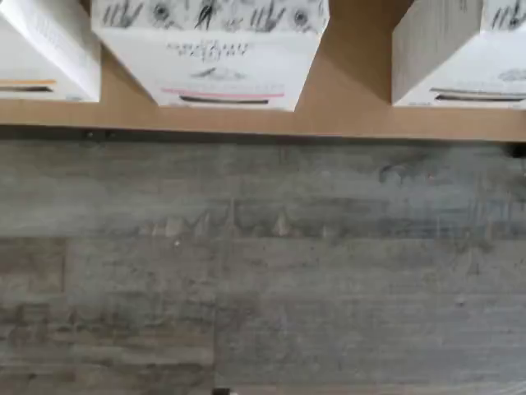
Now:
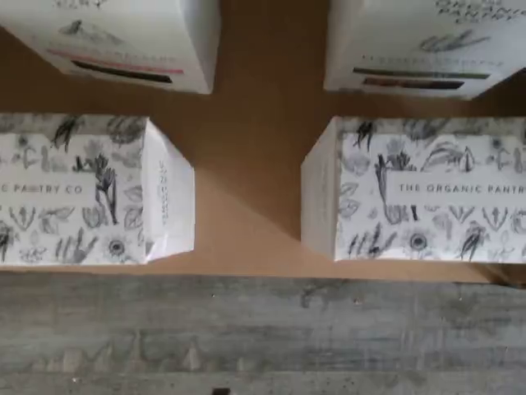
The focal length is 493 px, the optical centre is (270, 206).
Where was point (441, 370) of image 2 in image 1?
[507, 239]
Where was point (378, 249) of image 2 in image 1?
[517, 23]
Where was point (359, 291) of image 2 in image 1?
[432, 168]
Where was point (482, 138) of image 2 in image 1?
out of view
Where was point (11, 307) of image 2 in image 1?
[119, 178]
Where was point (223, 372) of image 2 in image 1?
[309, 238]
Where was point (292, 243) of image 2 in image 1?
[384, 107]
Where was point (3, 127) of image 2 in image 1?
out of view
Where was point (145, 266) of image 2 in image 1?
[252, 126]
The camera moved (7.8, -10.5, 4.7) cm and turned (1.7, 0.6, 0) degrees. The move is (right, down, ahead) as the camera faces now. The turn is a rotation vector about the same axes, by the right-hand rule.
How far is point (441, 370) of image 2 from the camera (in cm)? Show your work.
Match in image 1: (507, 239)
Lens distortion: small
Without the rotation = (507, 239) rotated by (-1.7, -0.6, 0) degrees = (501, 254)
Shift in y = 254 - 370 = -116 px
Pixels from centre = 254 - 206 = 48 px
Depth = (focal length * move down - pixels from centre * move ahead) / shift = (493 * (-10.5) - 48 * 4.7) / (-116) = (-5176.5 - 225.6) / (-116) = -5402.1 / (-116) = 46.6 cm
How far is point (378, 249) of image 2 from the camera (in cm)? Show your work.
Match in image 1: (517, 23)
Lens distortion: small
Without the rotation = (517, 23) rotated by (-1.7, -0.6, 0) degrees = (508, 40)
Shift in y = 40 - 249 = -209 px
Pixels from centre = 40 - 206 = -166 px
Depth = (focal length * move down - pixels from centre * move ahead) / shift = (493 * (-10.5) - (-166) * 4.7) / (-209) = (-5176.5 - (-780.2)) / (-209) = -4396.3 / (-209) = 21.0 cm
